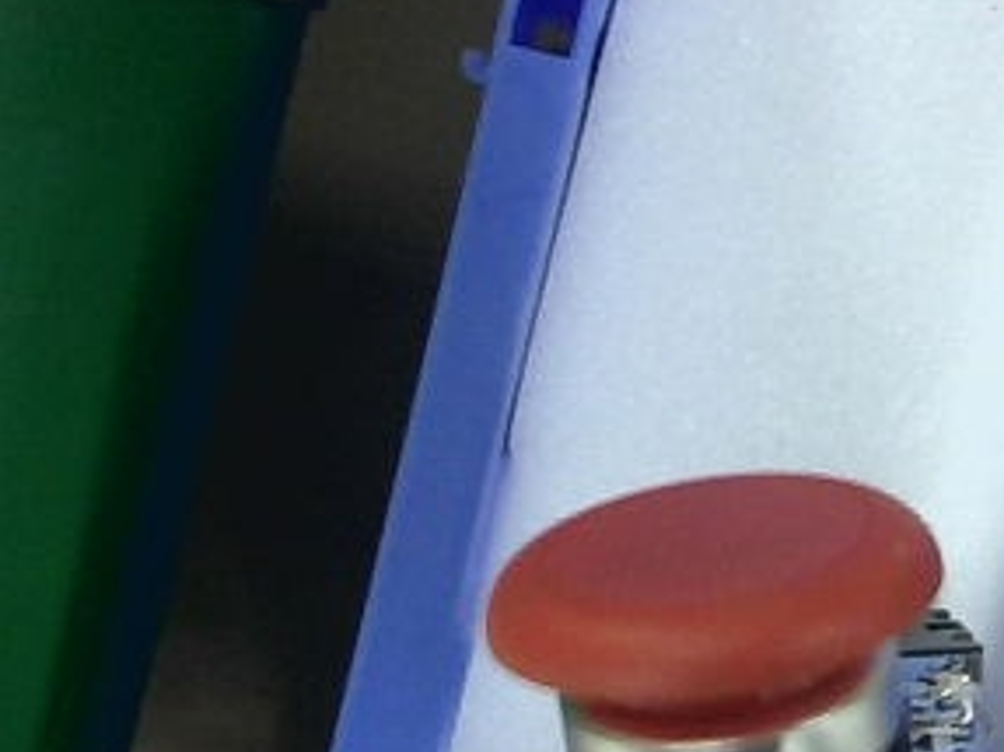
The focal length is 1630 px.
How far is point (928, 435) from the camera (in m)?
0.325
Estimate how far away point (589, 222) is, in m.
0.315
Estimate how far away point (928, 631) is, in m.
0.311
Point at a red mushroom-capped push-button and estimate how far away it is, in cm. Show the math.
Pixel: (718, 606)
Opposite edges: (490, 623), (933, 593)
Apparent size = sqrt((933 - 490)^2 + (623 - 593)^2) = 444 px
True size: about 4.1 cm
Distance = focal length * true size / apparent size = 1630 * 4.1 / 444 = 15.1 cm
